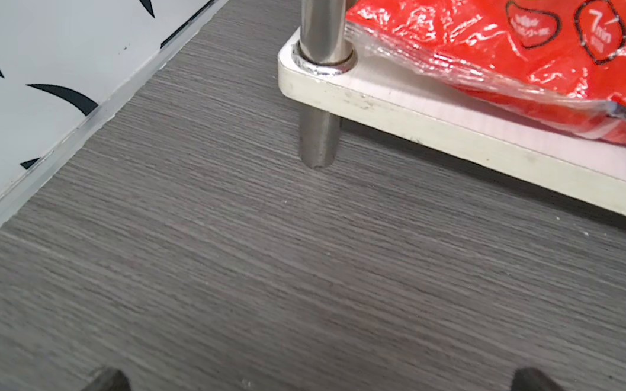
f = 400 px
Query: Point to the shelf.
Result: [443, 122]
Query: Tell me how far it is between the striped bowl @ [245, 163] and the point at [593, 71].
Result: This photo doesn't show any striped bowl.
